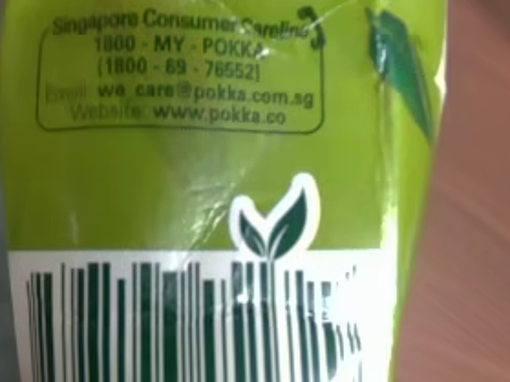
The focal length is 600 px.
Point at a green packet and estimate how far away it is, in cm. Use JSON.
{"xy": [220, 64], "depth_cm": 6.7}
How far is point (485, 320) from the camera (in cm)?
47.4
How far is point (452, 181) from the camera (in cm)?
48.5
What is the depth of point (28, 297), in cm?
7.1
